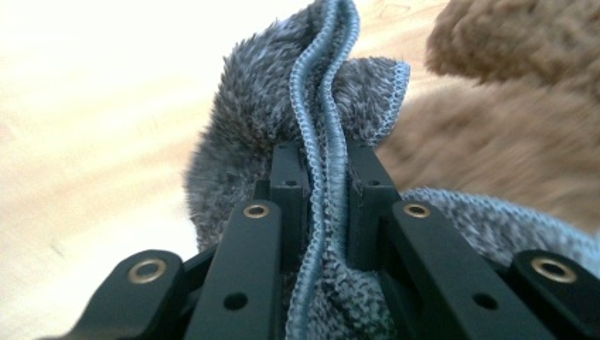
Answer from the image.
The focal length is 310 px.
Of the two, pixel (275, 47) and pixel (27, 233), the farther is pixel (27, 233).
Of pixel (381, 20) and pixel (302, 286), the shallower in depth is pixel (302, 286).
The depth at pixel (358, 145) is 0.108 meters.
The distance of pixel (275, 106) from pixel (358, 145) is about 0.033 meters.
